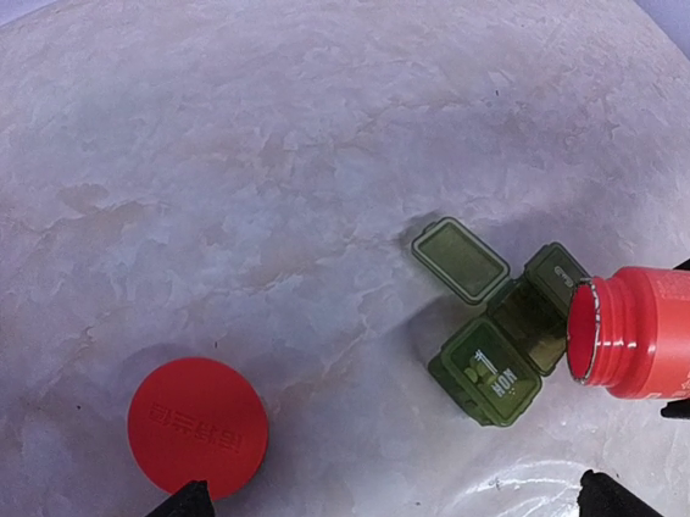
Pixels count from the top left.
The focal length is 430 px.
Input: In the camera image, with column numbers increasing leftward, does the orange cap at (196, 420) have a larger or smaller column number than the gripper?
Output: larger
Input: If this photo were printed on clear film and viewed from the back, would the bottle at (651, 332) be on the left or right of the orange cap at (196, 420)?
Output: left
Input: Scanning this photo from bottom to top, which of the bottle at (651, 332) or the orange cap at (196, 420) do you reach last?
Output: the bottle
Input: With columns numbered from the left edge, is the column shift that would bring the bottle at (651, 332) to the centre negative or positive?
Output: negative
